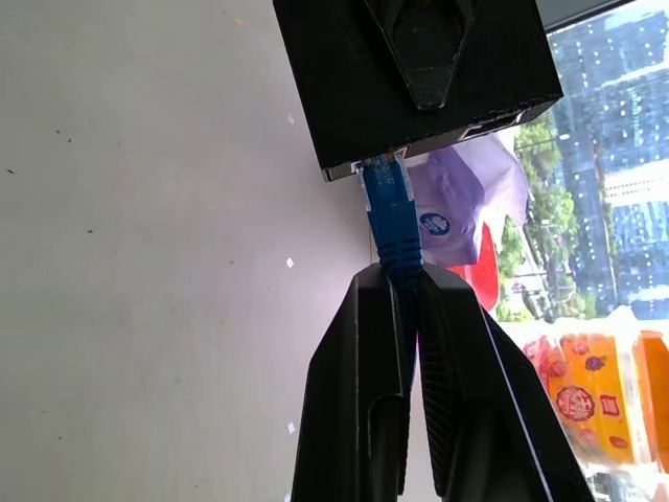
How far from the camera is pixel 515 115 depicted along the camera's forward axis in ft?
0.283

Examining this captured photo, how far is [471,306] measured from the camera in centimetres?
7.3

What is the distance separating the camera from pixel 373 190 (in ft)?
0.285

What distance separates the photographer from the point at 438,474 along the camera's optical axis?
72 millimetres

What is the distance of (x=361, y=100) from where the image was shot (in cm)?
8.6

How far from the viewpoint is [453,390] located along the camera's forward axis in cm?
6.2

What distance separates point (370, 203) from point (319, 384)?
0.040 metres

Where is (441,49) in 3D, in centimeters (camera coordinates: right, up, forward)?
(2.3, 4.1, 8.3)

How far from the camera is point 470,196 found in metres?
0.328

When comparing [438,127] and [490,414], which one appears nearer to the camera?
[490,414]

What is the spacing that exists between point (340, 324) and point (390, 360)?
0.012m

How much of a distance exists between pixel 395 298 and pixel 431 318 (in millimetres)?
10

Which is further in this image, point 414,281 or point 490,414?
point 414,281

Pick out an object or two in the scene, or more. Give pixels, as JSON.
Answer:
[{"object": "blue Ethernet cable", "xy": [391, 220]}]

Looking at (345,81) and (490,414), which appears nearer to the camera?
(490,414)

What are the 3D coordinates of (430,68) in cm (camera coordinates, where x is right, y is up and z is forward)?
(2.1, 3.7, 8.4)

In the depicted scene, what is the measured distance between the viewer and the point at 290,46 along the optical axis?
87 millimetres

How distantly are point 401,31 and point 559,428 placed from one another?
77 millimetres
